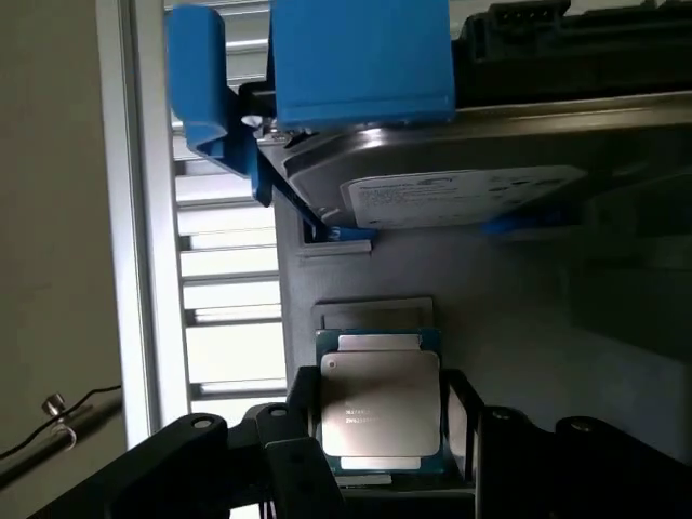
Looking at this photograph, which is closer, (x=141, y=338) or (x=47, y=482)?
(x=141, y=338)

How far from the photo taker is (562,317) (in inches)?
8.24

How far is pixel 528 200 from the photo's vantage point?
141 mm

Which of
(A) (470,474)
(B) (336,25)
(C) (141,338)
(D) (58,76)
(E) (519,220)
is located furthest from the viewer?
(D) (58,76)

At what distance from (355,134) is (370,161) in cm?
1.0

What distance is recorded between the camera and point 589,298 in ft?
0.640

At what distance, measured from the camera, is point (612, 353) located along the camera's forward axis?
0.208 meters

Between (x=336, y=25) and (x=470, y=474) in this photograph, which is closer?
(x=336, y=25)

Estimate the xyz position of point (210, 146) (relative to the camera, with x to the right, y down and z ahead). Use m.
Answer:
(-0.022, -0.020, 0.070)

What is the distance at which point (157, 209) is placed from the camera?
0.744ft

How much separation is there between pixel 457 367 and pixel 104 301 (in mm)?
1122

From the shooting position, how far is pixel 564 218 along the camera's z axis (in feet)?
0.589

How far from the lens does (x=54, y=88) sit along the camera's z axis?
1103mm

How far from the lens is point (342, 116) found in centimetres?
6.0

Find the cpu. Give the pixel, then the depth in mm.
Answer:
[381,402], 137 mm

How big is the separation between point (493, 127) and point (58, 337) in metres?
1.324

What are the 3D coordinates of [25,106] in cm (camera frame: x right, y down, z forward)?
(-84.5, -41.7, 111.1)

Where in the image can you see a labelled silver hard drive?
[464,189]

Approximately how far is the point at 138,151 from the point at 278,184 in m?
0.168

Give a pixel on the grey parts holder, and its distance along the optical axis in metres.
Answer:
(519, 324), 0.211 metres
